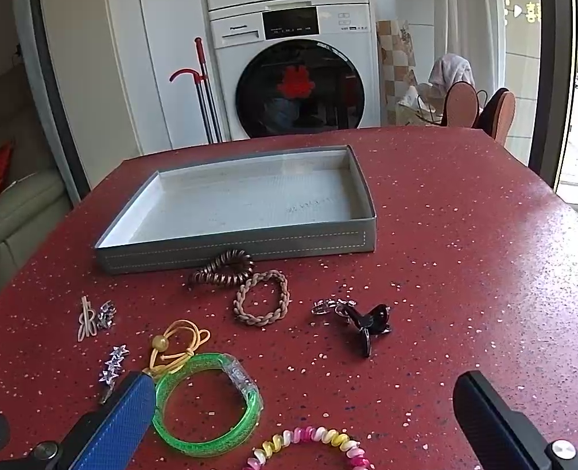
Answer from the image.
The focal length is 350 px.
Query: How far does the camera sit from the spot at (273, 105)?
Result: 132.6cm
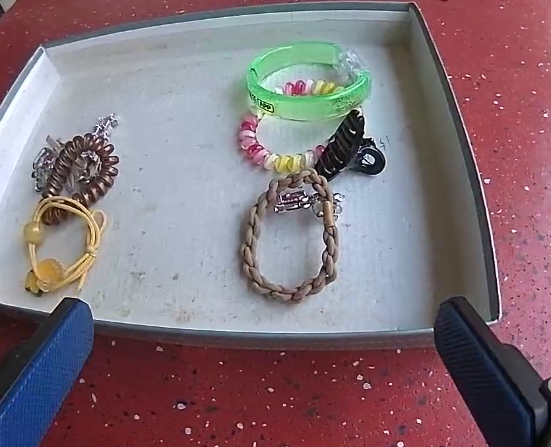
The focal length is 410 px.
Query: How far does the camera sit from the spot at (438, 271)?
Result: 17.9cm
